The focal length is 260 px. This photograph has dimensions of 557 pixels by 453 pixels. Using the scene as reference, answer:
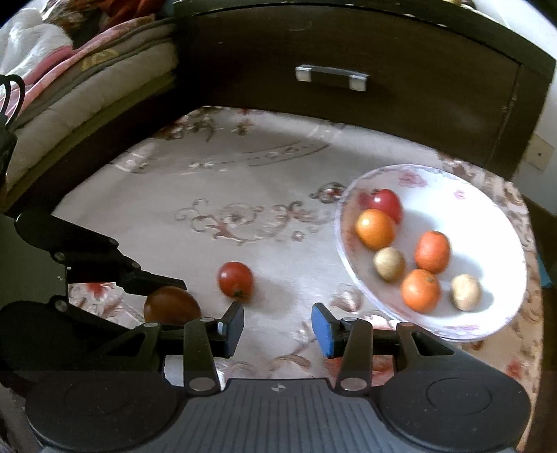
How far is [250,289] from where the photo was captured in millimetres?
184

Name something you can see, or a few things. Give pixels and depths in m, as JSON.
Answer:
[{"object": "metal drawer handle", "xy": [332, 77], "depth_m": 0.253}]

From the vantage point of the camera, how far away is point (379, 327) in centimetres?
16.6

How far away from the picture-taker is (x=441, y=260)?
0.157m

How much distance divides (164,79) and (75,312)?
16.77 inches

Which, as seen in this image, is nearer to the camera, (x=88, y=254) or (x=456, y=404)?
(x=456, y=404)

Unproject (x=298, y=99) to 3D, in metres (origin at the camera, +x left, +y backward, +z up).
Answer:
(-0.025, -0.311, 0.199)

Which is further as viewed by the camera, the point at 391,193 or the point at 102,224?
the point at 102,224

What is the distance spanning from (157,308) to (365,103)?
0.310 m

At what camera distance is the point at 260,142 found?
1.031 ft

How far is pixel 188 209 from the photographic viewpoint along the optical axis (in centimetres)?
25.2

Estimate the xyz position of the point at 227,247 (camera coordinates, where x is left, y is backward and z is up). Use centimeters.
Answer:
(4.5, -22.2, -0.2)

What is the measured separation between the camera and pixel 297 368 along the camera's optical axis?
15.7 centimetres

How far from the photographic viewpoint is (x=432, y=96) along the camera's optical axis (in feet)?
0.724

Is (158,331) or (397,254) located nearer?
(158,331)

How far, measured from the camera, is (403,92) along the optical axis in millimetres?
237

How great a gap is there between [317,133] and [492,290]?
0.879 ft

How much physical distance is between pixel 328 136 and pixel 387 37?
151 millimetres
